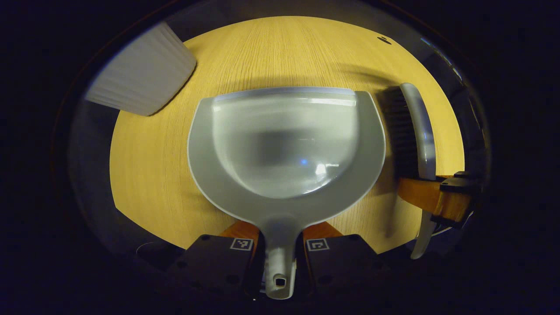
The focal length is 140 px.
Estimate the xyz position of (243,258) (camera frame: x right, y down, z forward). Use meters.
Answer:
(-0.020, 0.062, 0.057)

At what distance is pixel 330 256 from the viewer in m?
0.057

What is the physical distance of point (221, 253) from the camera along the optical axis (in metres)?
0.058

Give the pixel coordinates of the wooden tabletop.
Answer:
(148, 175)

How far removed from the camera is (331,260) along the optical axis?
0.171 feet

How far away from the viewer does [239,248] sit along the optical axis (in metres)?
0.067

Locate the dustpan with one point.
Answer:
(286,148)

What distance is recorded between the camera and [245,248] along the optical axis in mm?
68

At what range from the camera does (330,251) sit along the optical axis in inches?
2.42

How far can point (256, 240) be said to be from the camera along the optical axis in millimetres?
83

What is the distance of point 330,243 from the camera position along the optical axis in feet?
0.230
